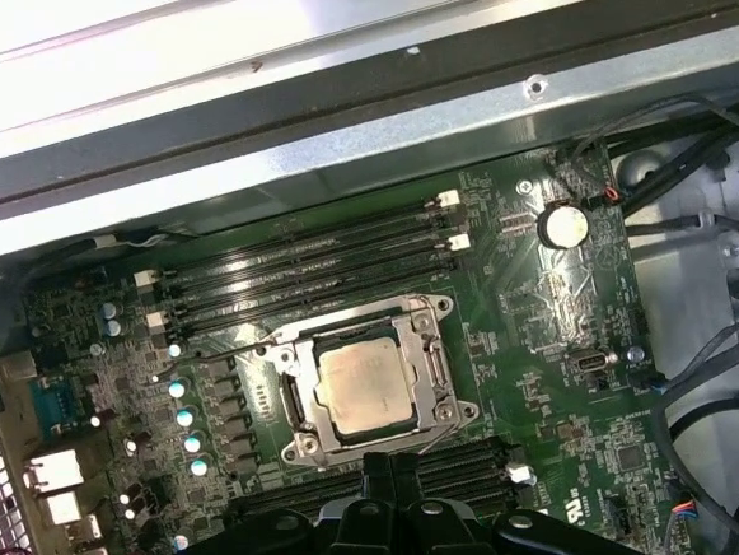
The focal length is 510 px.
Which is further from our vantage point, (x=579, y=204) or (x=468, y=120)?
(x=579, y=204)

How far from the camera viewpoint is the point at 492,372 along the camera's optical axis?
0.255m

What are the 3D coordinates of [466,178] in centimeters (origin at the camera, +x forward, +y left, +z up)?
(24.8, -4.7, 4.8)

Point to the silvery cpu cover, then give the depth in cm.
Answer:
(360, 330), 24.8 cm

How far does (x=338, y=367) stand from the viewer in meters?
0.246

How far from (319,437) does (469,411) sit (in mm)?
77

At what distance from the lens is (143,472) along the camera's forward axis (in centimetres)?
25.7

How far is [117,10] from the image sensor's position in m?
0.266

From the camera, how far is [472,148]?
208 mm

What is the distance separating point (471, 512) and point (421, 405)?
5.30 inches

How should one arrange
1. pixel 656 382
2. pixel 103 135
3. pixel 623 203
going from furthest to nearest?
pixel 623 203 > pixel 656 382 > pixel 103 135

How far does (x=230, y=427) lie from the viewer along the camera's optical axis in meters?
0.249

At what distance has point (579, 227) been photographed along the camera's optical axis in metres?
0.245

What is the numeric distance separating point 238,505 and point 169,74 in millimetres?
232

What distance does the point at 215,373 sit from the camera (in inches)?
9.72

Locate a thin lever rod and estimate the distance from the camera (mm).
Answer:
[229,353], 230 mm

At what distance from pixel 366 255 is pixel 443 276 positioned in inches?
1.55

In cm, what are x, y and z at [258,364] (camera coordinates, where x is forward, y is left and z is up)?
(25.3, 5.6, -4.4)

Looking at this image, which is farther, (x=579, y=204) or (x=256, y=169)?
(x=579, y=204)
